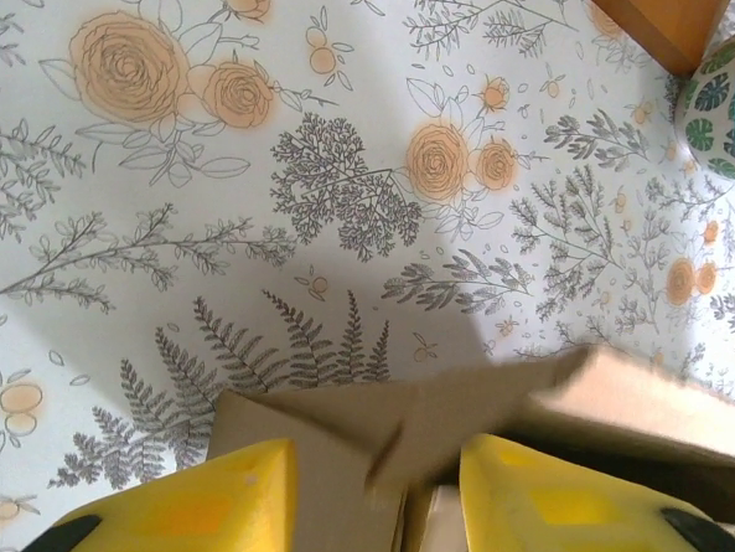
The distance between the lens and point (x=337, y=331) is 23.9 cm.
The depth of point (x=387, y=292) minus the depth of point (x=548, y=493) comes out to 18.1 cm.
Of point (x=446, y=313) and point (x=689, y=117), the one sitting further away is point (x=689, y=117).
Relative to point (x=27, y=302), point (x=192, y=412) is further back by 3.4 cm.
